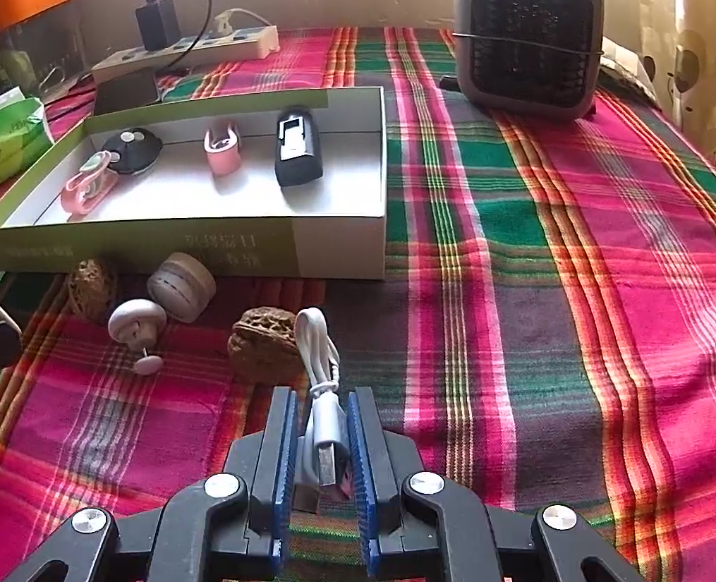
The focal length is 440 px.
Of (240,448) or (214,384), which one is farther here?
(214,384)

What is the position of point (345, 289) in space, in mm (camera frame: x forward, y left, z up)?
(193, 6, 1)

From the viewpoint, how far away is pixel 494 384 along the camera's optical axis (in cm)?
15.9

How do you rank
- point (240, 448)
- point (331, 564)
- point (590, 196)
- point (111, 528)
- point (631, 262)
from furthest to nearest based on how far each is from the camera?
point (590, 196), point (631, 262), point (331, 564), point (240, 448), point (111, 528)

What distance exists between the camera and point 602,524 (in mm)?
115

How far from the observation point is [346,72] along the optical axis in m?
0.390

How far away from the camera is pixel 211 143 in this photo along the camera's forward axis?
263 mm

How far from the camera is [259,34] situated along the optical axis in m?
0.442

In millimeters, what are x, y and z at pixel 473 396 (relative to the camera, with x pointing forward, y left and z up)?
(155, -44, -39)

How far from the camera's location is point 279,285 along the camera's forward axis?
195mm

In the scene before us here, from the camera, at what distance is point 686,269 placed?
197 millimetres

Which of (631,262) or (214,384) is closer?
(214,384)

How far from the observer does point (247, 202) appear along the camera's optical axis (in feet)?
0.784

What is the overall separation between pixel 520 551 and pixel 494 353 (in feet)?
0.358

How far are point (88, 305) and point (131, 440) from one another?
0.067 metres

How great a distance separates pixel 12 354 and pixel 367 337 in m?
0.146

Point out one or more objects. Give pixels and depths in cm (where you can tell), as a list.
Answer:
- grey heater [529,30]: 26.3 cm
- white USB cable [321,376]

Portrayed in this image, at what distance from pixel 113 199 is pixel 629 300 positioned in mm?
311
